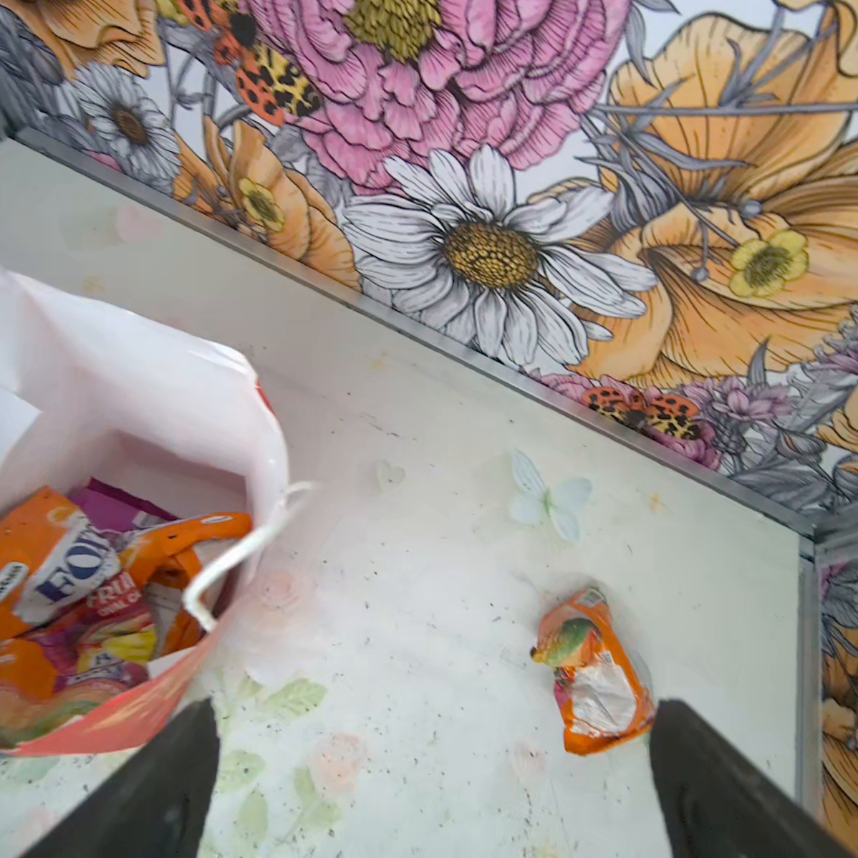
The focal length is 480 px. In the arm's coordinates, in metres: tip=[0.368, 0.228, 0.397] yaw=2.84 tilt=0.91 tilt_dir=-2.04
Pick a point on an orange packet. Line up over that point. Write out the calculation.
Orange packet: at (603, 695)
Where the gripper would land: (339, 697)
Gap right in the picture ~ 0.238 m
Gap up in the picture ~ -0.001 m
Picture right, in the arm's axes = (cos(yaw), sin(yaw)) = (cos(2.84), sin(2.84)) = (-0.955, 0.297)
Picture up, in the arm's axes = (-sin(yaw), cos(yaw)) = (-0.297, -0.955)
Move = gap right * picture right + gap up * picture up = 0.238 * (-0.955, 0.297) + (-0.001) * (-0.297, -0.955) = (-0.227, 0.072) m
Goal = tip + move = (0.368, 0.228) + (-0.227, 0.072) = (0.141, 0.300) m
Length of the move = sqrt((-0.227)**2 + 0.072**2) = 0.238 m
Lined up already (within 0.02 m)? 0.238 >= 0.02, so no
